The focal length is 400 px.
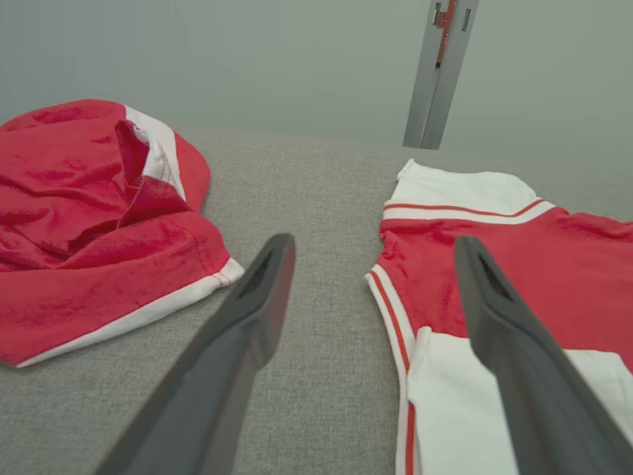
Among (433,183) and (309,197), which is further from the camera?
(433,183)

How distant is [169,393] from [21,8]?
845 mm

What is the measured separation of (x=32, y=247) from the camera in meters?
0.242

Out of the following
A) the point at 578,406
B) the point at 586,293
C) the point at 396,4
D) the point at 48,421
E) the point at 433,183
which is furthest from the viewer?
the point at 396,4

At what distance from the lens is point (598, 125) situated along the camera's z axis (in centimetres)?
73.4

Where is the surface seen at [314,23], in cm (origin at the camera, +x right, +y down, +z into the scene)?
(-0.3, -36.0, 65.8)

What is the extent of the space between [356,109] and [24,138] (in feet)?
1.783

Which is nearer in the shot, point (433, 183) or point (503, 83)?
point (433, 183)

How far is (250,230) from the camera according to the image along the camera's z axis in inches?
11.68

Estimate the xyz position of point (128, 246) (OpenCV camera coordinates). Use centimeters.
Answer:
(-10.6, 0.5, 23.8)

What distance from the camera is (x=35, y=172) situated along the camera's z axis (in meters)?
0.291

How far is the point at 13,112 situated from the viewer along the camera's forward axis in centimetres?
76.7

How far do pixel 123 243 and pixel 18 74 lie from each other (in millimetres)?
699

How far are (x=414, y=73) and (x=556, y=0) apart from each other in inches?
10.44

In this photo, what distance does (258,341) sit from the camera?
8.4 cm

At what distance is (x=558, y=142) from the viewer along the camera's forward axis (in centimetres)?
75.9

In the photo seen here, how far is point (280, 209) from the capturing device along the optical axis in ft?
1.054

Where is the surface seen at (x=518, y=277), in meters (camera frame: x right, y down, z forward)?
(0.141, 0.028, 0.264)

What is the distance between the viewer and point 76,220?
10.47 inches

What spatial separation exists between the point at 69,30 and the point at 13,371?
0.679 meters

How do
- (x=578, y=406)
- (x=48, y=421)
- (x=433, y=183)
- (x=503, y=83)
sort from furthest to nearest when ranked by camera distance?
(x=503, y=83)
(x=433, y=183)
(x=48, y=421)
(x=578, y=406)

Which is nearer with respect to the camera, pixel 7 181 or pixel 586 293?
pixel 586 293

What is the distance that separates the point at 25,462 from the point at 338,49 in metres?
0.676
